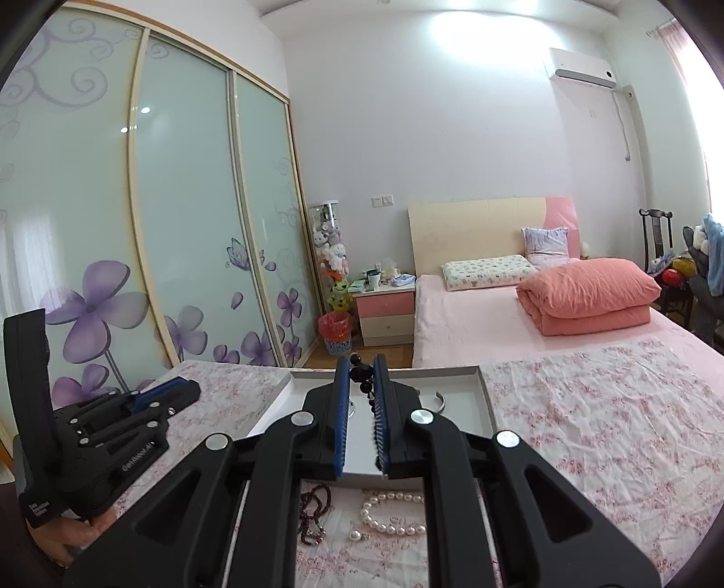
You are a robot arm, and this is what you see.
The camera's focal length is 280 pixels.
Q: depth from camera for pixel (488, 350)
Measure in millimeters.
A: Roughly 1043 mm from the viewpoint.
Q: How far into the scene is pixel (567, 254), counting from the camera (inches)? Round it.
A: 70 in from the camera.
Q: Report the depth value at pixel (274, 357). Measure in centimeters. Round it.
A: The depth is 177 cm.
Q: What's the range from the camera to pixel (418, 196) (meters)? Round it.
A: Pixel (418, 196) sits about 2.15 m away.
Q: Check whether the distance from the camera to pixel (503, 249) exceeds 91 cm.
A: yes
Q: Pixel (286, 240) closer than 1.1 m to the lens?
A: no
